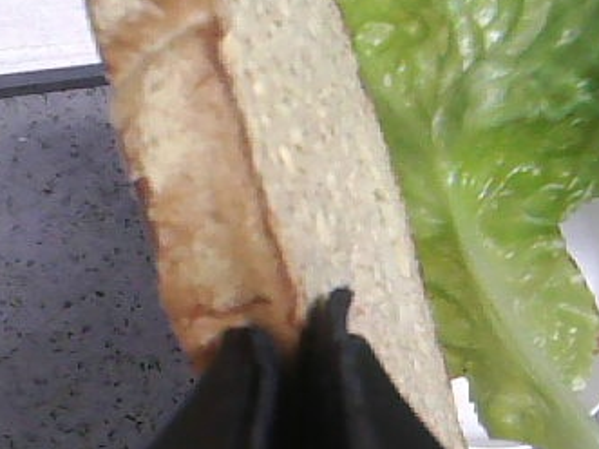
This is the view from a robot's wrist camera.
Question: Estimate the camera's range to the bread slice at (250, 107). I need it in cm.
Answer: 11.5 centimetres.

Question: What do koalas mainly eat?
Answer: Koalas mainly eat eucalyptus leaves.

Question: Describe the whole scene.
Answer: A bread-like piece with a brown side and a pale, speckled side runs through the middle of the view, with blurry dark gripper fingers in front of its lower part. A green lettuce leaf lies to the right with something white beneath it. On the left is a grey, speckled surface with a dark edge near the top.

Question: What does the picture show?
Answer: Dark gripper fingers are at a piece of what looks like bread, next to a green lettuce leaf.

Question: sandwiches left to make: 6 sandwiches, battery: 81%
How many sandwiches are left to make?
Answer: There are 6 sandwiches left to make.

